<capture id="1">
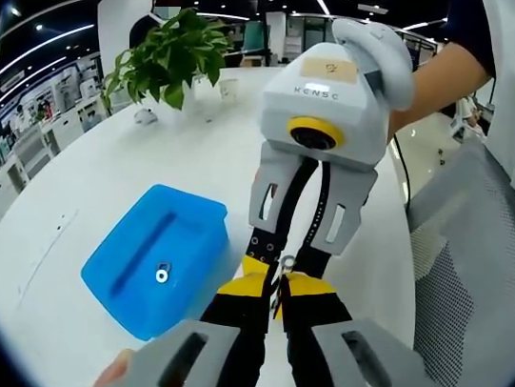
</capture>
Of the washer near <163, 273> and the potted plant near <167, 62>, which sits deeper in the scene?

The potted plant.

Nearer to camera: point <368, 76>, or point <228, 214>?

Point <368, 76>.

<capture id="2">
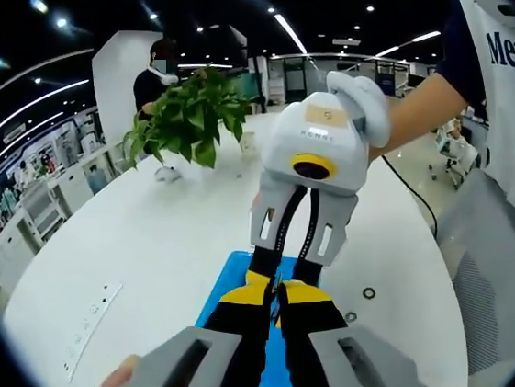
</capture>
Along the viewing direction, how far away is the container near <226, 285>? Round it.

23 cm.

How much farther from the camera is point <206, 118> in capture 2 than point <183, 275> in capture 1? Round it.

29 cm.

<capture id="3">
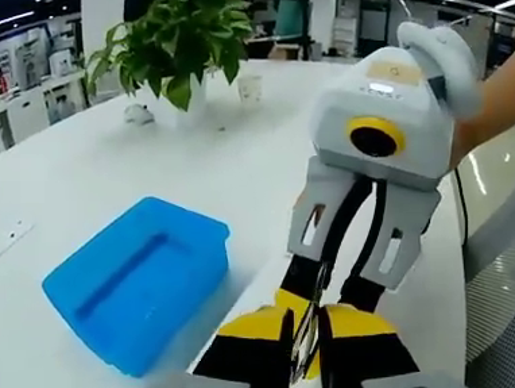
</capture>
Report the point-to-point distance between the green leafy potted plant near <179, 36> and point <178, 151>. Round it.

23 cm.

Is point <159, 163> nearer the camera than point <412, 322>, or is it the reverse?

Point <412, 322>.

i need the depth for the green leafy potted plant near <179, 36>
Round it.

48 cm.

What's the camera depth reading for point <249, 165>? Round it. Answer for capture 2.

65 cm.

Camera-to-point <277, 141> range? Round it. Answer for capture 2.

11 cm.

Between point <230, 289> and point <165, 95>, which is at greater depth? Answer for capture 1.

Point <165, 95>.

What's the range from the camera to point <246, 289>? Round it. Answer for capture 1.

9 cm.

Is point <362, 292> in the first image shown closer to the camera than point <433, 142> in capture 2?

Yes.

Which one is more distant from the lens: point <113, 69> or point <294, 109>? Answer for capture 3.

Point <294, 109>.

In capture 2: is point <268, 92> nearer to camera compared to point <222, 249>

No.

